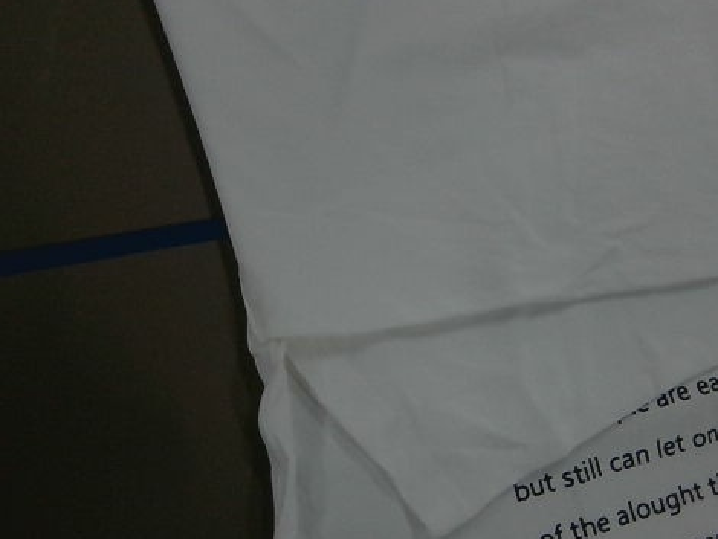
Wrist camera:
Need depth of the spot at (248, 428) from the camera. Answer in millimeters. Return JSON.
Answer: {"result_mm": 276}
Need depth of the spot at (294, 293) from the camera. Answer in millimeters. Return JSON.
Answer: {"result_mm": 286}
Need depth of the spot at (168, 342) from the camera. Answer in millimeters. Return JSON.
Answer: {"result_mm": 278}
Need depth of the spot at (48, 428) from the camera. Answer in millimeters. Return JSON.
Answer: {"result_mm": 266}
Need depth of the spot at (708, 77) from the camera. Answer in millimeters. Return JSON.
Answer: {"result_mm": 344}
Need depth of the spot at (255, 179) from the camera. Answer in millimeters. Return JSON.
Answer: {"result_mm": 294}
Depth estimate for the spot at (316, 367), please. Answer in millimeters. Return JSON.
Answer: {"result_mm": 281}
